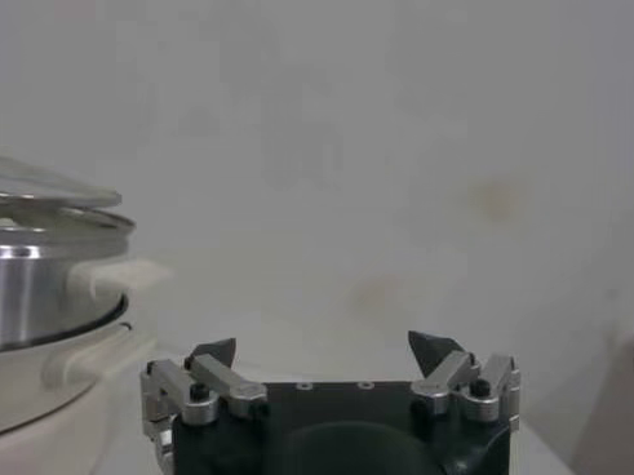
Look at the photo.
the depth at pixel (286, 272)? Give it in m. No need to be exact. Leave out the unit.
0.65
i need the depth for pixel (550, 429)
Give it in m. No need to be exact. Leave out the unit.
0.66
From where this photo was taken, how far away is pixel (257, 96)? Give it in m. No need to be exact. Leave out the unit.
0.64
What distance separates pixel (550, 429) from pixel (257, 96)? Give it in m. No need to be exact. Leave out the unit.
0.68
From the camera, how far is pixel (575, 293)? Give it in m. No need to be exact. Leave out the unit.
0.64
